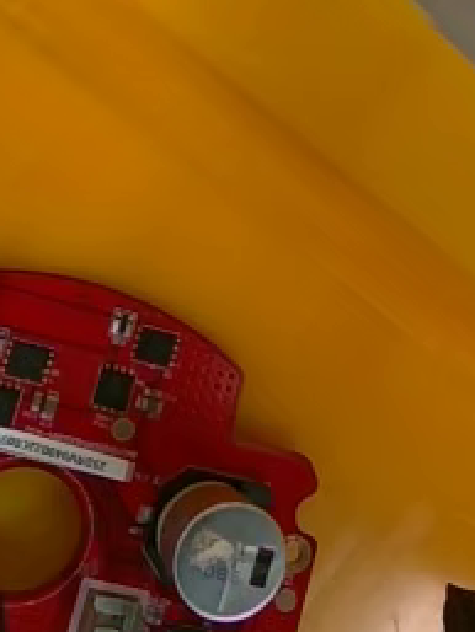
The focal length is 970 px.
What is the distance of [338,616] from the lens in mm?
169

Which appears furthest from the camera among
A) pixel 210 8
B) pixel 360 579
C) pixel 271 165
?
pixel 360 579

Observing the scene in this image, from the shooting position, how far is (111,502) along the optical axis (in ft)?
0.49

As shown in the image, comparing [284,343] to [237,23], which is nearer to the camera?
[237,23]

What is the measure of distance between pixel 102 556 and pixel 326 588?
1.57 inches

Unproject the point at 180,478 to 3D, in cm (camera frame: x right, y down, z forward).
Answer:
(-0.9, 2.4, 15.3)

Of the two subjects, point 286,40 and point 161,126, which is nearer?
point 286,40

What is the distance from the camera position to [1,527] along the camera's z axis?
0.485ft

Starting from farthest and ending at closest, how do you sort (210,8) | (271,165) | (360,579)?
(360,579), (271,165), (210,8)

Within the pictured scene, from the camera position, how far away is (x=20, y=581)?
0.15m

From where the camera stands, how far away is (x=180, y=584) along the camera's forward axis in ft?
0.45

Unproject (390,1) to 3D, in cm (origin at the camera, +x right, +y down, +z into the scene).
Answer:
(1.4, -2.9, 8.6)

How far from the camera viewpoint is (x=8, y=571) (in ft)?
0.49

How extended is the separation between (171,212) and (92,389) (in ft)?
0.10

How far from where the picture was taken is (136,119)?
5.75 inches

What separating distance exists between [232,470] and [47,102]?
0.06m

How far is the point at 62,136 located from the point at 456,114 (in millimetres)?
73

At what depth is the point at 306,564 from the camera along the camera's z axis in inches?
6.34

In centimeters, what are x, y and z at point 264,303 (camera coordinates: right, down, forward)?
(0.4, -0.2, 15.7)

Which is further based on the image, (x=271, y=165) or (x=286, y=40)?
(x=271, y=165)

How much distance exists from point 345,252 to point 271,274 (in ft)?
0.04

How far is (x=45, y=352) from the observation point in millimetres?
146

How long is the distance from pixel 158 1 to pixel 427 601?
0.12 m
